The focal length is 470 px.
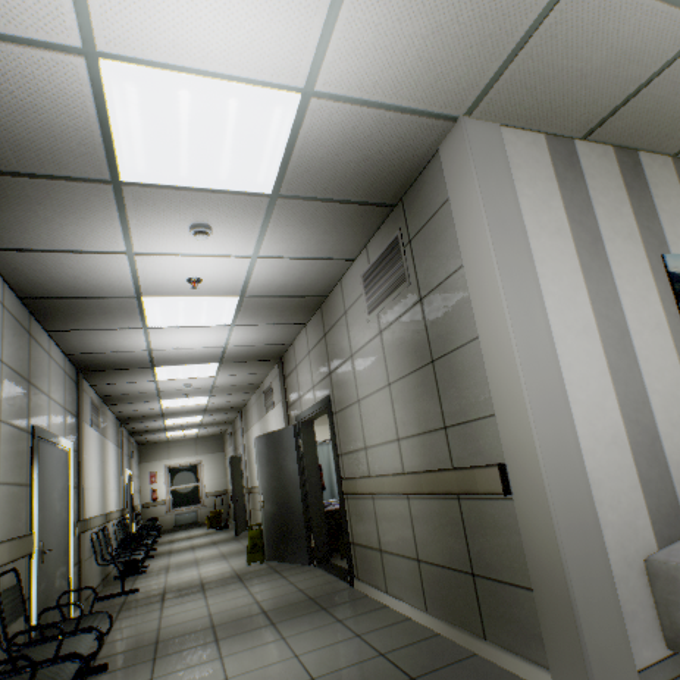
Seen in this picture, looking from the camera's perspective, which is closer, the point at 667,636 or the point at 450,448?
the point at 667,636

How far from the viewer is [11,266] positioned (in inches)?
161

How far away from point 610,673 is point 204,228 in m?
3.76

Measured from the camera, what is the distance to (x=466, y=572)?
3097 millimetres

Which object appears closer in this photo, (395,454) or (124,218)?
(124,218)

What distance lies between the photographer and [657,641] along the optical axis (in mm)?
2271

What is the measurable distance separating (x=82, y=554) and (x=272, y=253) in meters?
5.26

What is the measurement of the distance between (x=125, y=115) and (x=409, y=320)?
226 cm

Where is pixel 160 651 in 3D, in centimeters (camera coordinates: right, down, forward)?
(-156, 277, 432)

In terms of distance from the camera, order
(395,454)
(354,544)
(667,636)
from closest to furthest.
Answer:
(667,636), (395,454), (354,544)

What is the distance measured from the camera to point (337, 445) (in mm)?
5613

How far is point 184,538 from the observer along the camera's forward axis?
14.7m

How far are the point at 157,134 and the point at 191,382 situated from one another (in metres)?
6.91

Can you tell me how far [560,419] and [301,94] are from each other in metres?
2.27

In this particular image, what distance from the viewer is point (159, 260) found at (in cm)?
428

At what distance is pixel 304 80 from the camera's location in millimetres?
2509

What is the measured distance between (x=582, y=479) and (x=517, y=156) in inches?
80.5

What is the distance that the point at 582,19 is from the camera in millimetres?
2279

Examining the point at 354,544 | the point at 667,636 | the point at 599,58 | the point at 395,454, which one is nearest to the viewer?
the point at 667,636

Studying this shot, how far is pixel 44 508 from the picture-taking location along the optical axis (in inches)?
201

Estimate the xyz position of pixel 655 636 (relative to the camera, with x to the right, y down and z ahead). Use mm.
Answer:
(1656, 1553, 2276)

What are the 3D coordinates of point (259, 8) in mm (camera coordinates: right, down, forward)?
(-338, -1442, 2111)

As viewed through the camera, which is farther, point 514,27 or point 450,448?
point 450,448
